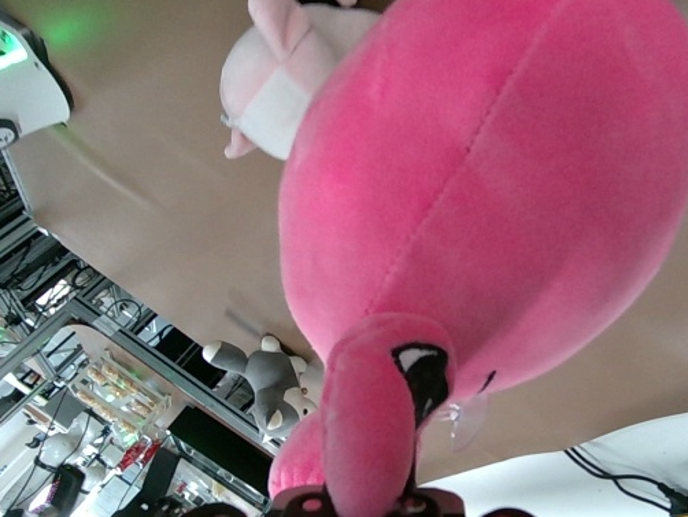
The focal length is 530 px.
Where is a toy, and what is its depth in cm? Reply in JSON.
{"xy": [489, 172], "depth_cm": 14.5}
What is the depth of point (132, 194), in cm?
102.3
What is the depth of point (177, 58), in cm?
66.7
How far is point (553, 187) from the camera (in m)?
0.146
